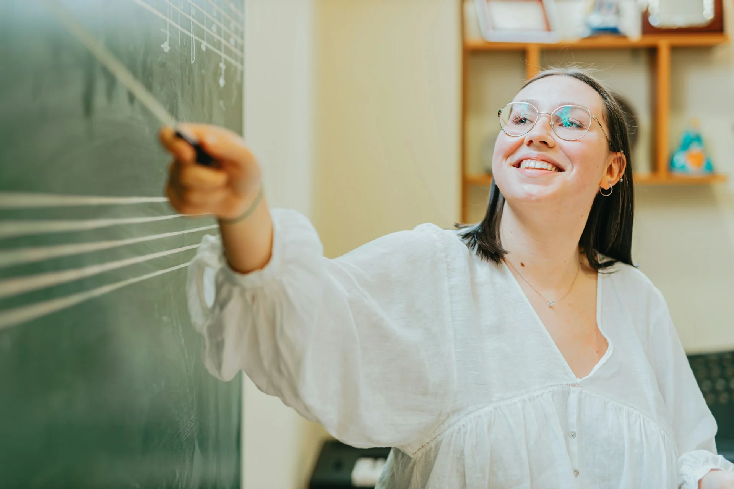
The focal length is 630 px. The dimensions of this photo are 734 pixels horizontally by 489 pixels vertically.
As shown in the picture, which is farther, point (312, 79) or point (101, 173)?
point (312, 79)

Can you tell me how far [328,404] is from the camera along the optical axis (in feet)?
2.68

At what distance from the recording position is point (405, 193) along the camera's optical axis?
2.71 metres

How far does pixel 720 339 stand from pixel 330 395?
9.27 feet

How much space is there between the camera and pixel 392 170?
2.71 metres

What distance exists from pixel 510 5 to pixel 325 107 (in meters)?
0.99

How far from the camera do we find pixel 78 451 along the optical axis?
56 cm

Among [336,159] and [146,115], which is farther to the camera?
[336,159]

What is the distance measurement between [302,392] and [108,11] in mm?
461

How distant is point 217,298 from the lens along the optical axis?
27.6 inches

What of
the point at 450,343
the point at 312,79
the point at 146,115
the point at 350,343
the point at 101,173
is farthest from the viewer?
the point at 312,79

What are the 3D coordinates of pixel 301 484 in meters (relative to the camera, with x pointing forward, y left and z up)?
(2.22, 0.23, -0.85)

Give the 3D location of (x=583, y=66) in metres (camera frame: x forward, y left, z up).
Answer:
(2.97, -1.02, 0.84)

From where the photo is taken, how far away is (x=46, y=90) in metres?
0.50

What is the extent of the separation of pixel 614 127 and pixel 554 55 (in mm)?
1779

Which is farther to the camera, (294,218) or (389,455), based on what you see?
(389,455)

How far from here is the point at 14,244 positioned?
46 centimetres

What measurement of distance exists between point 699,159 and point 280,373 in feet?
8.95

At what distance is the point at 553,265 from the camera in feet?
4.21

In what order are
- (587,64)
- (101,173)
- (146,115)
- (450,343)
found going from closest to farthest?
(101,173) < (146,115) < (450,343) < (587,64)

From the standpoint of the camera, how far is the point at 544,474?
3.56ft

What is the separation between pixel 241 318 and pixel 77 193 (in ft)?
0.78

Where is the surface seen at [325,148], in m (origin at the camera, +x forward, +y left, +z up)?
(2.72, 0.18, 0.42)
